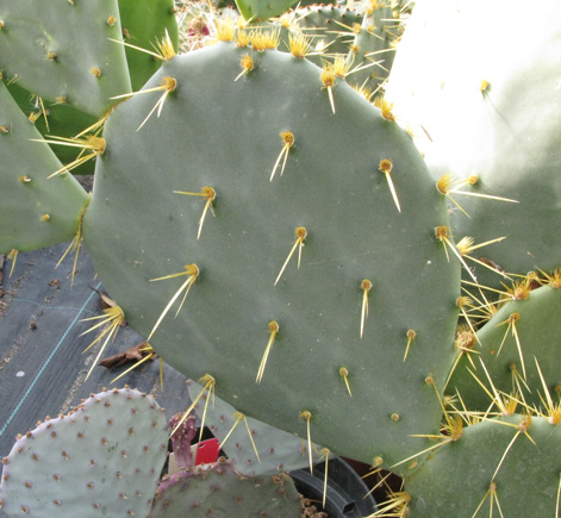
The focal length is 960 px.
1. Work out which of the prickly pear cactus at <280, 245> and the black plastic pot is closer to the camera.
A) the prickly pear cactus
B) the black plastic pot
A
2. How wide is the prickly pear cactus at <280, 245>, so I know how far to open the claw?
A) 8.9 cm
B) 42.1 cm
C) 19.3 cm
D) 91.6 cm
C
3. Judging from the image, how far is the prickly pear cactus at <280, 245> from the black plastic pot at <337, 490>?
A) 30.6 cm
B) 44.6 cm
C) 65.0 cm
A
